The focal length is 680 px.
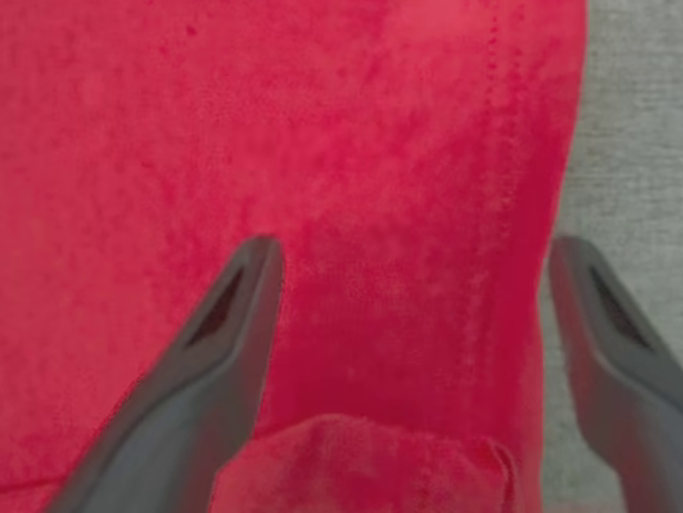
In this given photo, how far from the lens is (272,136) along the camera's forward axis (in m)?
0.137

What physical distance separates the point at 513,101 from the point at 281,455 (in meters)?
0.082

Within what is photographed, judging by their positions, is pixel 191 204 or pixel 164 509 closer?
pixel 164 509

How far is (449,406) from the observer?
13.6 cm

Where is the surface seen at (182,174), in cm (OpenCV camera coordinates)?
(-3.2, -1.7, 13.9)

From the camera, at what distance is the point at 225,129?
138 millimetres

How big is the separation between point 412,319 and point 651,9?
0.264 ft

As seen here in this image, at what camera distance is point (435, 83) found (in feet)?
0.434

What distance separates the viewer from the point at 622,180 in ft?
0.438

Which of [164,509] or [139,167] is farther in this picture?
[139,167]

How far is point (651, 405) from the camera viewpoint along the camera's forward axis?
0.243 ft

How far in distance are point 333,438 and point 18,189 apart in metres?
0.080

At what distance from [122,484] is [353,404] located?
0.073 metres

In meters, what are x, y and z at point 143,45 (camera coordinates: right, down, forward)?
(-0.040, -0.043, 0.138)

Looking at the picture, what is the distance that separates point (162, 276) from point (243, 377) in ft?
0.192

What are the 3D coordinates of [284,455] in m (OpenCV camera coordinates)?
(-0.011, 0.038, 0.134)

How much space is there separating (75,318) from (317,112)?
6.4 centimetres

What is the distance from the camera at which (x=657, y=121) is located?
0.132 meters

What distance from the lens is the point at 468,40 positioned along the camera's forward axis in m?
0.131

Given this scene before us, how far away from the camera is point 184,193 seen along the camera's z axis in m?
0.139
